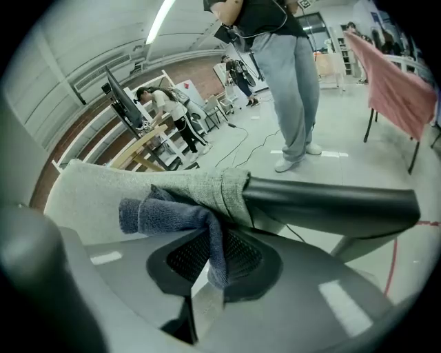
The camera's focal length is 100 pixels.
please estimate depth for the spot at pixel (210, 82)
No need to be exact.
294 centimeters.

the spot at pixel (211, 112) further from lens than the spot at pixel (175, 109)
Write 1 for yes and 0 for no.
1

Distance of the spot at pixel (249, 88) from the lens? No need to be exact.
211 centimeters.

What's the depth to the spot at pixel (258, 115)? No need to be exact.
182 centimeters.

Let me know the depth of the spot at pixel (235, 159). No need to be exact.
119 centimeters.

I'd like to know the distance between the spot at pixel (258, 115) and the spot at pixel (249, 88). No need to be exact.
103 centimeters.

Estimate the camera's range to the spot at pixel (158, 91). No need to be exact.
108 centimeters.

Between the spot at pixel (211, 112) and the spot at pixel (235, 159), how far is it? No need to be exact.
173 centimeters.

